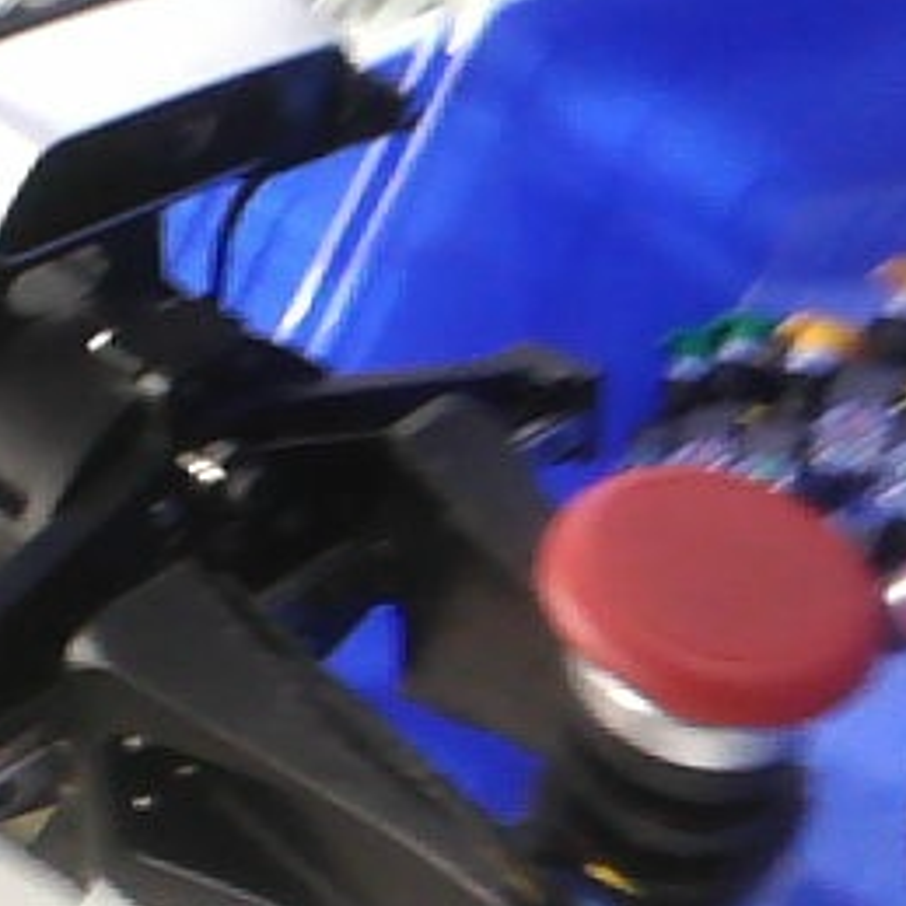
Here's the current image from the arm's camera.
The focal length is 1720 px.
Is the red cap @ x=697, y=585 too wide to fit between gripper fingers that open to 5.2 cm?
nope
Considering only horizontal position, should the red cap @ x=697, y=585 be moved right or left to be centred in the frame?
left
